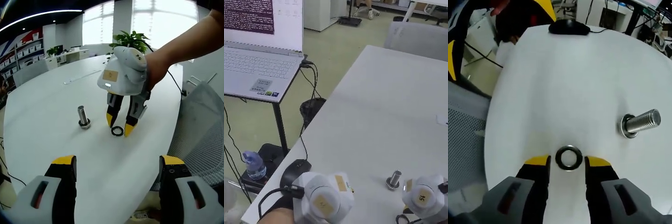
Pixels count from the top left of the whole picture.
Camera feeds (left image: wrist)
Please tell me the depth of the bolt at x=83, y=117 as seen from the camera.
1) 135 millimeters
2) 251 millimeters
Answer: 2)
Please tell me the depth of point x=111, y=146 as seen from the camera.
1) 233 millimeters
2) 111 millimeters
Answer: 1)
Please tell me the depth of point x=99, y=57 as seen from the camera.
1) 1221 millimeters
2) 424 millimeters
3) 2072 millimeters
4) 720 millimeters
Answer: 1)
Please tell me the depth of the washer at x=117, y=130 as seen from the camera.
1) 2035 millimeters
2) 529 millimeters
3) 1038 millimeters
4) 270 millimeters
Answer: 4)
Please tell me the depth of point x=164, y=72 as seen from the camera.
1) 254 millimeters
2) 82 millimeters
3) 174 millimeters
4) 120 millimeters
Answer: 3)
